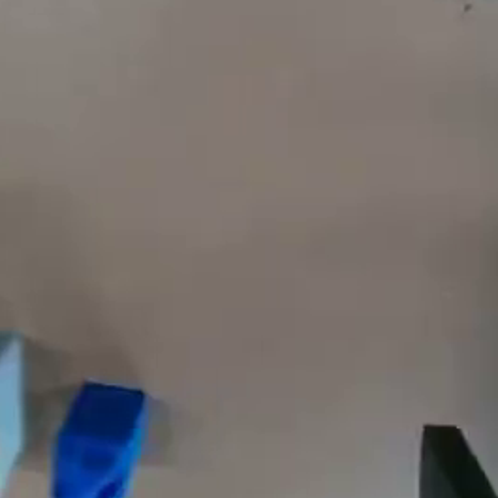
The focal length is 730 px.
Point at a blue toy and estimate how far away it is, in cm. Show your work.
Position in the image: (96, 446)
Edges: (54, 441), (139, 458)
Apparent size = √((139 - 54)² + (458 - 441)²) = 87 px
Physical size ≈ 5.5 cm
Distance = focal length · physical size / apparent size = 730 · 5.5 / 87 = 46.1 cm
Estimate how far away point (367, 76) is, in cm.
46.1
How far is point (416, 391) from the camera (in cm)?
51.1
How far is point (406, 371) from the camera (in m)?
0.508
